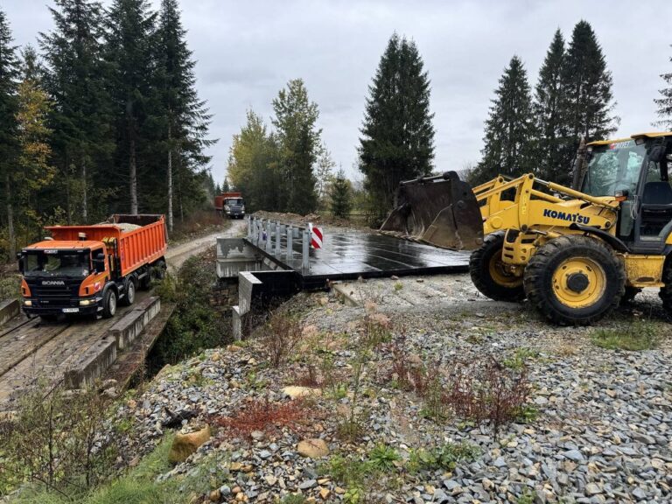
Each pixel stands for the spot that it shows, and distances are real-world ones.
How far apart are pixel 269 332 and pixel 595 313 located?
15.9 feet

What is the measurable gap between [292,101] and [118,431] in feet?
126

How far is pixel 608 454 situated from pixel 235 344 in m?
5.01

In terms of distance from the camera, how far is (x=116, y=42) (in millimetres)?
26156

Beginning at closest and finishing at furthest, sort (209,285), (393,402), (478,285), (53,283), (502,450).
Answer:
(502,450) < (393,402) < (478,285) < (53,283) < (209,285)

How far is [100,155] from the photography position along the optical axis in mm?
23891

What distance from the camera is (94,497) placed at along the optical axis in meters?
3.12

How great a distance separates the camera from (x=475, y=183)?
1272 inches

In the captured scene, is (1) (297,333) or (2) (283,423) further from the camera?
(1) (297,333)

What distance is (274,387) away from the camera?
15.8 ft

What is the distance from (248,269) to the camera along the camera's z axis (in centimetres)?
1678

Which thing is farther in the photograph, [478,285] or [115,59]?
[115,59]

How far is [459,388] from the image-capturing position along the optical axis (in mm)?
4344

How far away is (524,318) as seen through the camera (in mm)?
6898

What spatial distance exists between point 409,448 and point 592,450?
135 centimetres

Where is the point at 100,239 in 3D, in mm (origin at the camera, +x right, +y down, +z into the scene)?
(-6787, -365, 12609)

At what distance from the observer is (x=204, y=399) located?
4719 millimetres

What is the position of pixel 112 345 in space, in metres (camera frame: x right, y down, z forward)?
(-4.90, 2.04, 9.61)

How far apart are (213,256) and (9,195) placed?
8728mm

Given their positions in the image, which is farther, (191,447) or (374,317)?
(374,317)

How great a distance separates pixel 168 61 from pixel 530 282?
96.7 ft

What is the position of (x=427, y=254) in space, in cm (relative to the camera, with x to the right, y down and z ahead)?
(284, 7, 1362)

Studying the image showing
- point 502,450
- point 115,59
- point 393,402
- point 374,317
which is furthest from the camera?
point 115,59
